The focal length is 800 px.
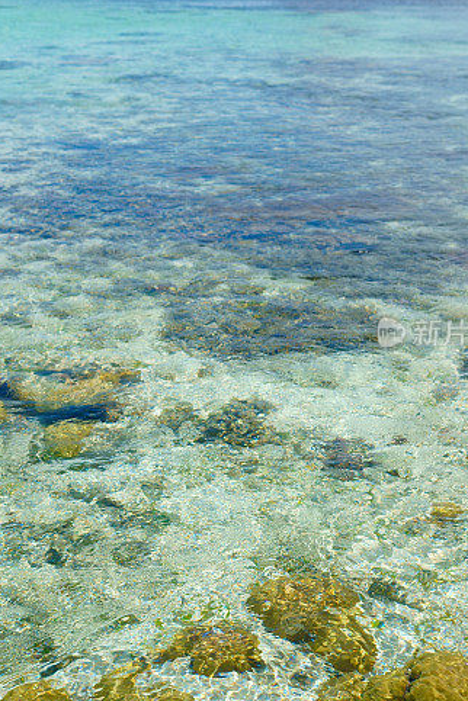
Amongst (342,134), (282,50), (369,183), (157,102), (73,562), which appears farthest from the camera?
(282,50)

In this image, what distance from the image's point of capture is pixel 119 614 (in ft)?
11.3

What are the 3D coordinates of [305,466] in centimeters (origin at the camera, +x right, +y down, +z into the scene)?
(40, 64, 447)

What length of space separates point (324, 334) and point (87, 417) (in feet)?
6.51

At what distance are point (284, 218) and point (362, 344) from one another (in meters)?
3.06

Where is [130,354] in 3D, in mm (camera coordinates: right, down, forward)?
(-735, 30, 5654)

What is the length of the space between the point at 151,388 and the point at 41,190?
5.29 meters

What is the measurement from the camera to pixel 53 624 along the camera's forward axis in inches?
133

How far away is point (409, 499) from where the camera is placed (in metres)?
4.22

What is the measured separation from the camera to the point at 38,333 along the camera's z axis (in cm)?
596

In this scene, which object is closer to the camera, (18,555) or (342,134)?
(18,555)

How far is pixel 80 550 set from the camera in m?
3.80

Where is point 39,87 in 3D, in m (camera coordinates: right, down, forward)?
(-4.17, -5.66, 17.04)

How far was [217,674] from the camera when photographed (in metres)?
3.15

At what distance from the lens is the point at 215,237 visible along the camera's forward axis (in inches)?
316

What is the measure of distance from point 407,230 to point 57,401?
4593 millimetres

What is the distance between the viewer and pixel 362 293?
263 inches

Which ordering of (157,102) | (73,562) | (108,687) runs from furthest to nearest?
(157,102) → (73,562) → (108,687)

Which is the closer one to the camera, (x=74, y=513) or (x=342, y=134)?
(x=74, y=513)

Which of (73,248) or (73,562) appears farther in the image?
(73,248)

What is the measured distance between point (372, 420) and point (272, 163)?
21.4 feet

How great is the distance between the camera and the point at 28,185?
9956mm

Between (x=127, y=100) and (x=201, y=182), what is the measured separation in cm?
647
